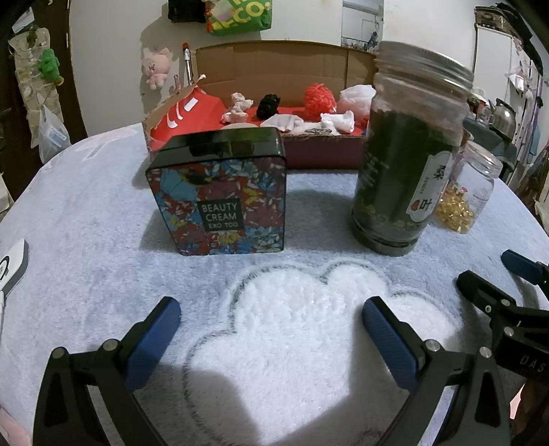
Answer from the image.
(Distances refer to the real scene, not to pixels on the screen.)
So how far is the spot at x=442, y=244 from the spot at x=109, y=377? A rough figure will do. 21 cm
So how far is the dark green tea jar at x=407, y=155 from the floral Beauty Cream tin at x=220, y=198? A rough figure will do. 10 cm
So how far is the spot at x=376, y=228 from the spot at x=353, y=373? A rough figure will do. 8 cm
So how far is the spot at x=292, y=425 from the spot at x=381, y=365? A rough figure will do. 5 cm
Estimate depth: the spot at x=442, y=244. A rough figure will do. 14 cm
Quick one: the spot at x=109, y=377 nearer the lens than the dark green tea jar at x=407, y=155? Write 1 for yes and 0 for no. 1
